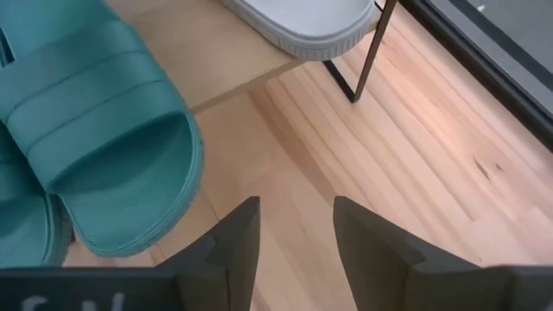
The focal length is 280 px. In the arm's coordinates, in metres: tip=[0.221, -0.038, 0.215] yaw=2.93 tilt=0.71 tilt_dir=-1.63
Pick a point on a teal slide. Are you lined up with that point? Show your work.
Teal slide: at (104, 128)
Going straight down, the gripper lands at: (307, 237)
Error right in the image ≈ -0.116 m
Error up in the image ≈ 0.051 m
Image right, in the arm's axes = (cos(yaw), sin(yaw)) = (cos(2.93), sin(2.93)) = (-0.978, 0.210)
Image up, in the arm's axes = (-sin(yaw), cos(yaw)) = (-0.210, -0.978)
Move = error right × image right + error up × image up = -0.116 × (-0.978, 0.210) + 0.051 × (-0.210, -0.978) = (0.103, -0.074) m
New position = tip + move = (0.221, -0.038) + (0.103, -0.074) = (0.324, -0.112) m
Distance to move = √(0.103² + (-0.074)²) = 0.127 m
Lined up (within 0.02 m)? 0.127 ≥ 0.02, so no
